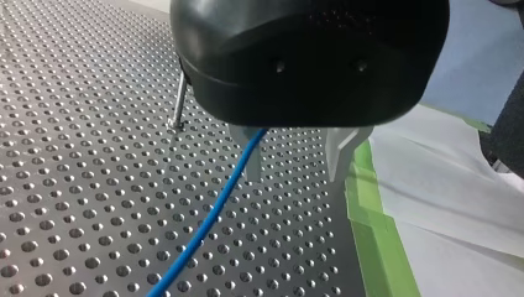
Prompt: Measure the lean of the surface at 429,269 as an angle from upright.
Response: 88 deg.

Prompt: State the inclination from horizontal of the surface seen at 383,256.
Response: 0 deg.

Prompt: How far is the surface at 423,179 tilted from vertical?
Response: 87 deg.

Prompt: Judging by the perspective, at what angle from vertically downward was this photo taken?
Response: 60 deg.

